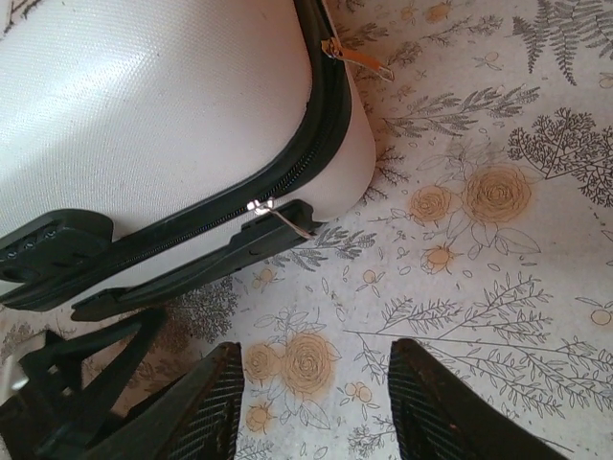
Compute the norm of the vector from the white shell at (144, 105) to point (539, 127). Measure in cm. 23.1 cm
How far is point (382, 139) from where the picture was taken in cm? 28.8 cm
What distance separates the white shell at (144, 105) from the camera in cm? 13.3 cm
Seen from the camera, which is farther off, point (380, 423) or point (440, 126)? Point (440, 126)
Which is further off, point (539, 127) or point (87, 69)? Point (539, 127)
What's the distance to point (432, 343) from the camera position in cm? 23.0 cm
